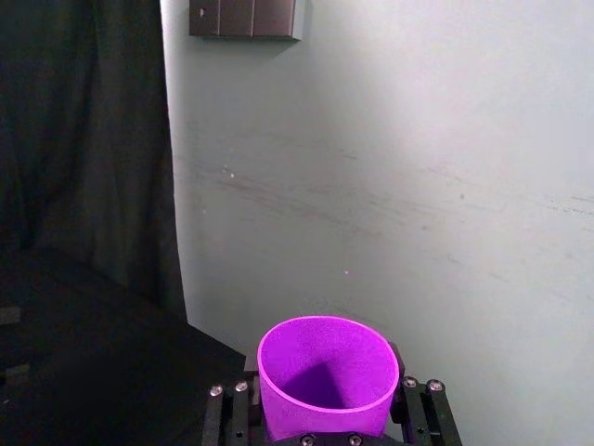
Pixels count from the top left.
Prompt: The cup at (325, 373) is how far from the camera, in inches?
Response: 6.1

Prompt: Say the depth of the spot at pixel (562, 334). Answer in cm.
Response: 58.3

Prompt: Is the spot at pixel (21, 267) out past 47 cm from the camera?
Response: Yes.

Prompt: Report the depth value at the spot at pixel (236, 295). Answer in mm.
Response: 959

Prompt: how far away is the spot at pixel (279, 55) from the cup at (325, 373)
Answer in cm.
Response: 70.7

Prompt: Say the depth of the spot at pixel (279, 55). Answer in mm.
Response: 734

